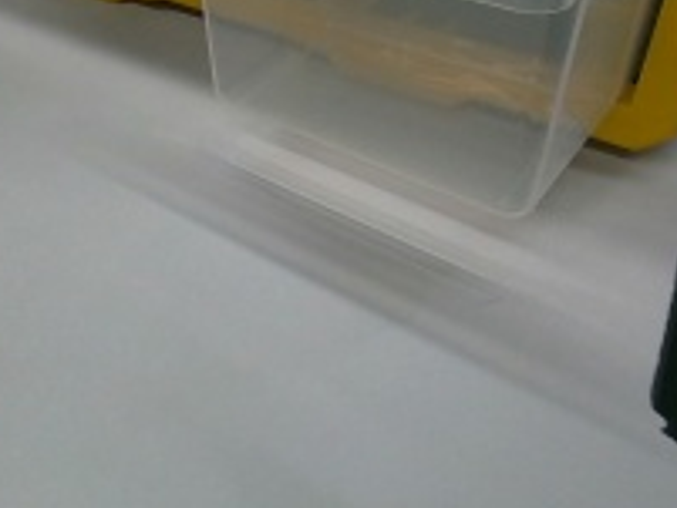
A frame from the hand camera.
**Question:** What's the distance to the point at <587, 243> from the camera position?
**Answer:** approximately 236 millimetres

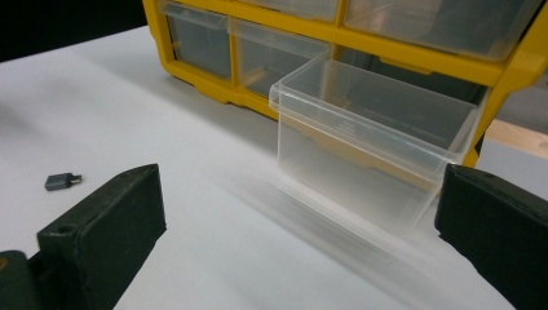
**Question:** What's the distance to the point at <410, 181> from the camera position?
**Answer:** approximately 174 millimetres

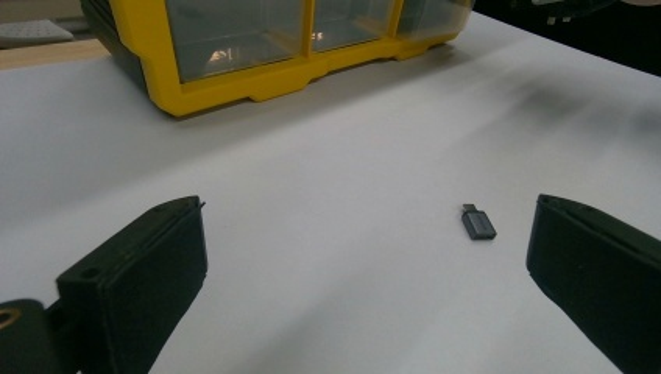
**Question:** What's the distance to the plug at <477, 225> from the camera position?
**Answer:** approximately 204 millimetres

